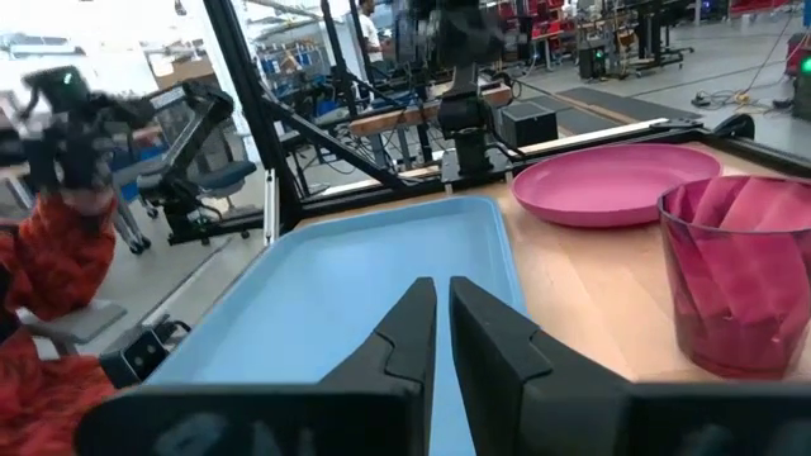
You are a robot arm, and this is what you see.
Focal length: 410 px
Prompt: Is the gap between the fingertips and the cup smaller than 200 mm? True or false?
Response: False

